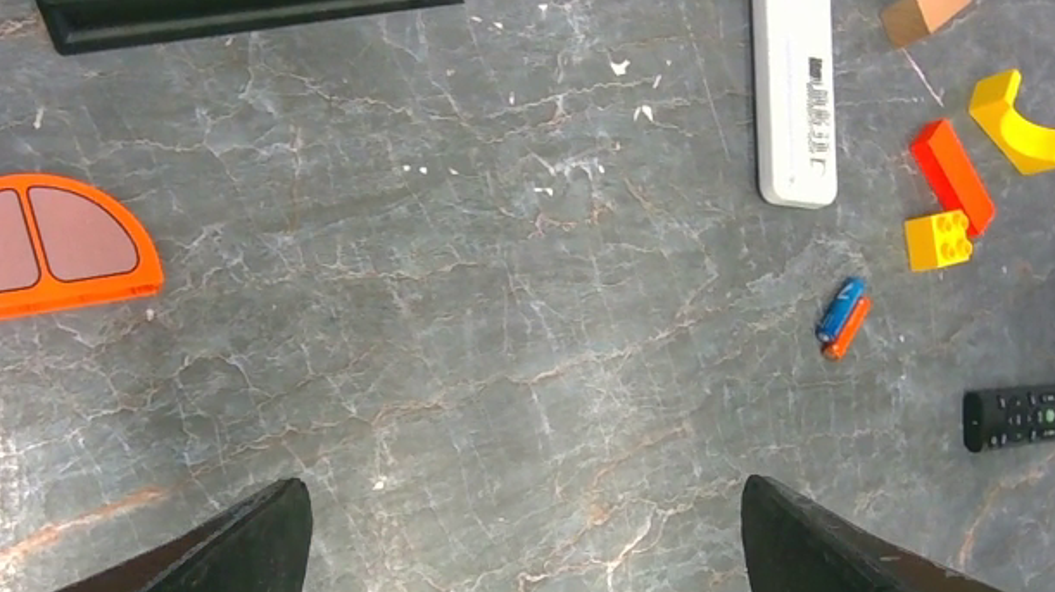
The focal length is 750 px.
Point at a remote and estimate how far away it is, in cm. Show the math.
Pixel: (1026, 415)
Edge pixels: (1030, 388), (1034, 443)
Span in pixels = √((1034 − 1030)² + (443 − 388)²) = 55 px
Physical span ≈ 3.8 cm
Depth = focal length × physical span / span in pixels = 750 × 3.8 / 55 = 51.8 cm
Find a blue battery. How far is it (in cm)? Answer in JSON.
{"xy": [829, 328], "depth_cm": 42.0}
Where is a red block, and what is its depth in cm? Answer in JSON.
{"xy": [950, 173], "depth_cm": 46.2}
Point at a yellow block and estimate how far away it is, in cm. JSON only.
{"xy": [1031, 145], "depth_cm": 50.1}
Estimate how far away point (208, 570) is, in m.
0.100
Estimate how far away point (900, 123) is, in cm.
45.9
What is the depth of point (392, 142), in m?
0.306
